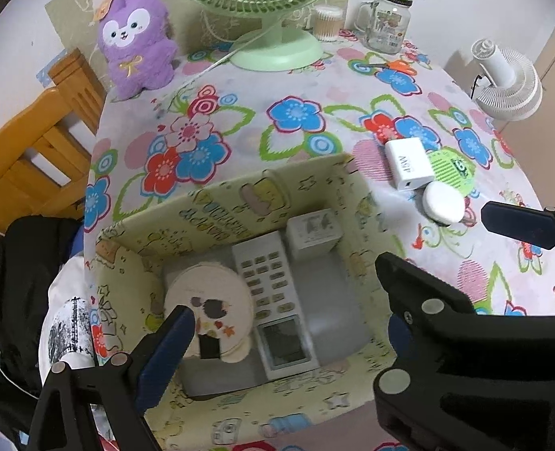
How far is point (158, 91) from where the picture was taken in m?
0.357

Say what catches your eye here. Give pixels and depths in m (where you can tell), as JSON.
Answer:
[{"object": "white remote", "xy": [276, 300], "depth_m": 0.191}, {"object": "round cream compact", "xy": [208, 304], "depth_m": 0.174}, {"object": "pale yellow patterned box", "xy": [216, 208], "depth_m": 0.169}, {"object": "small white cube", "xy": [314, 232], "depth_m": 0.188}, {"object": "black bag", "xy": [11, 272]}]

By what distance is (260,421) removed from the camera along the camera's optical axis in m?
0.104

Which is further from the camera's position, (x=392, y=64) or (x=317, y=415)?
(x=392, y=64)

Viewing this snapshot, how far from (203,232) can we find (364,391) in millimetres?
157

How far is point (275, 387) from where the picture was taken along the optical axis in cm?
15.5

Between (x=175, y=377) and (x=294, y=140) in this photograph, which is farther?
(x=294, y=140)

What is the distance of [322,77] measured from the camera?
0.342 m

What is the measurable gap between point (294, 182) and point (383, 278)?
0.094 m

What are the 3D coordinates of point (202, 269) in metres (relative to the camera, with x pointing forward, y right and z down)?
(0.186, -0.060, 0.034)

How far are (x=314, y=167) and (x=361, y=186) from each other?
1.34 inches

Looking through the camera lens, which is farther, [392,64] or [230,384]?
[392,64]

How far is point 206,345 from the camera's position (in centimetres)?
16.3

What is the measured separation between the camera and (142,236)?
0.544 feet

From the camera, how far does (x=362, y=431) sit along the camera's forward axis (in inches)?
6.52

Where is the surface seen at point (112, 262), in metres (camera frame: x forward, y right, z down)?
(0.151, -0.123, 0.025)

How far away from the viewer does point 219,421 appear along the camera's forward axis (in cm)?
11.1

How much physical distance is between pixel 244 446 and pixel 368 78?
1.748ft
